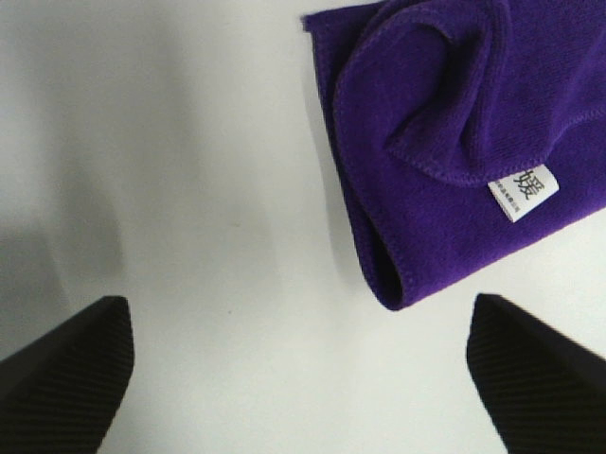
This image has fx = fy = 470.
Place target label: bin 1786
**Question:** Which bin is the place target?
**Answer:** The place target is bin 1786.

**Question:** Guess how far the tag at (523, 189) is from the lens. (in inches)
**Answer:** ~8.7 in

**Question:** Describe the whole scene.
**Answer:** A folded purple cloth with a small white tag lies on a plain, pale surface. Dark rounded shapes, probably the gripper's fingers, show in the two lower corners. A soft shadow falls across the left side.

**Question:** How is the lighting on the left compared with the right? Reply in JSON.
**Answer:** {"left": "darker, with soft shadows", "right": "brighter"}

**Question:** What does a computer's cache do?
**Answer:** It keeps frequently used data close at hand so it can be accessed faster.

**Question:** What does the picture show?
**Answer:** It shows a crumpled purple cloth with a white tag on a pale surface, with dark shapes in the lower corners.

